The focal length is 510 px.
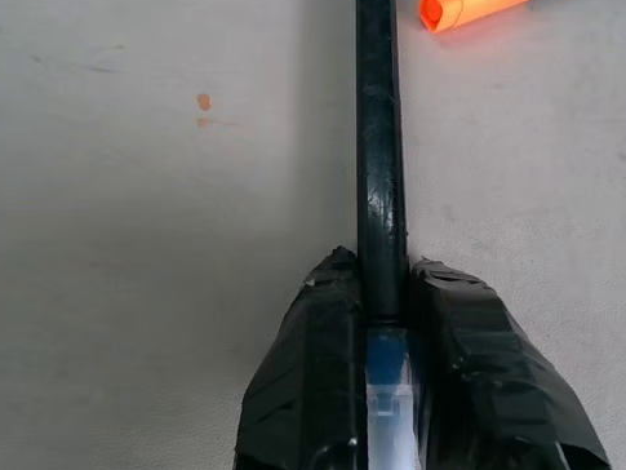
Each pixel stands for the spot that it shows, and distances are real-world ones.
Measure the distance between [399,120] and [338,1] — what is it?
3.6cm

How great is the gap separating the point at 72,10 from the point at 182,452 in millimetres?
96

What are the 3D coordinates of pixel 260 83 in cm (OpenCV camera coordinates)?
(-1.1, -3.3, 11.0)

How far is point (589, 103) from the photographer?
0.115m

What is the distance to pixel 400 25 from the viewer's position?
0.379 ft

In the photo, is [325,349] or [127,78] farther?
[127,78]

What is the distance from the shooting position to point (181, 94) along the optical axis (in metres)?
0.109

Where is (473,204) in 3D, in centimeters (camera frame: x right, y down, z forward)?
(3.3, -0.6, 10.5)

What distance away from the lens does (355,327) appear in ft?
0.231

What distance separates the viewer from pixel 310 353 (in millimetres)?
67

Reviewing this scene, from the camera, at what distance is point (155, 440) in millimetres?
88

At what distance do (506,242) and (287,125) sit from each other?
5.2cm

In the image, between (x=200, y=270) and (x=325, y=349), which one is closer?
(x=325, y=349)

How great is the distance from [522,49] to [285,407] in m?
0.100

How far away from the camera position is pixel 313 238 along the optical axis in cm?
10.0

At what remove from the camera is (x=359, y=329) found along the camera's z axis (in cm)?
7.1

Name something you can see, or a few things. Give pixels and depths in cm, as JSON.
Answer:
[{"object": "blue-tipped pen", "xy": [374, 160], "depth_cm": 9.8}]

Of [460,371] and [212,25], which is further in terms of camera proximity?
[212,25]
